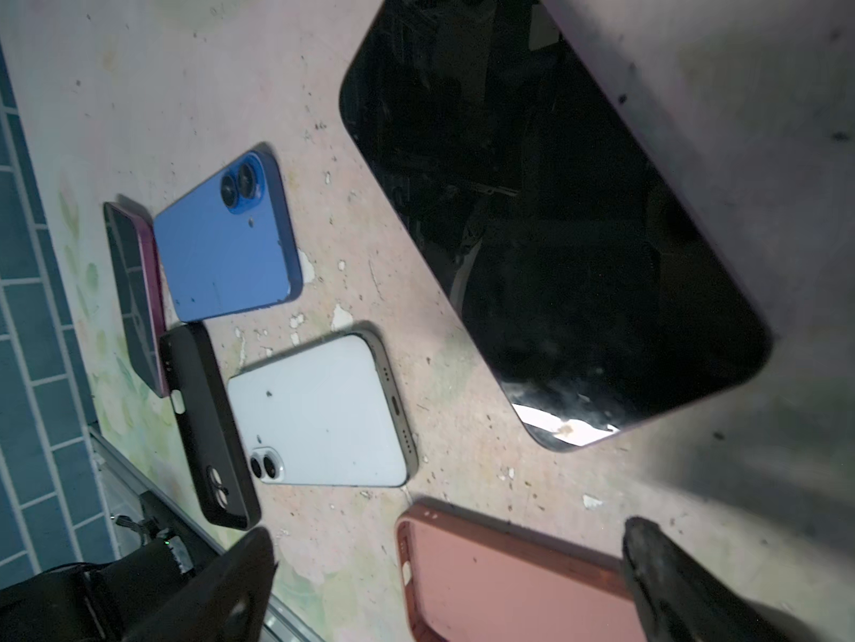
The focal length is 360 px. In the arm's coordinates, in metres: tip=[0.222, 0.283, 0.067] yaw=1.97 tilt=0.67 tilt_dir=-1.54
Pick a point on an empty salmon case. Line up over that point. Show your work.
Empty salmon case: at (507, 584)
Going straight down, the gripper lands at: (524, 452)
Offset right in the picture ≈ -0.004 m
Offset up in the picture ≈ -0.057 m
Picture right, in the arm's axes = (cos(yaw), sin(yaw)) = (cos(1.97), sin(1.97)) = (-0.389, 0.921)
Picture up, in the arm's axes = (-sin(yaw), cos(yaw)) = (-0.921, -0.389)
Move = offset right × picture right + offset up × picture up = -0.004 × (-0.389, 0.921) + (-0.057) × (-0.921, -0.389) = (0.054, 0.018) m
Goal = tip + move = (0.222, 0.283) + (0.054, 0.018) = (0.276, 0.301) m
Distance to move = √(0.054² + 0.018²) = 0.057 m
Already lined up (within 0.02 m)? 0.057 ≥ 0.02, so no
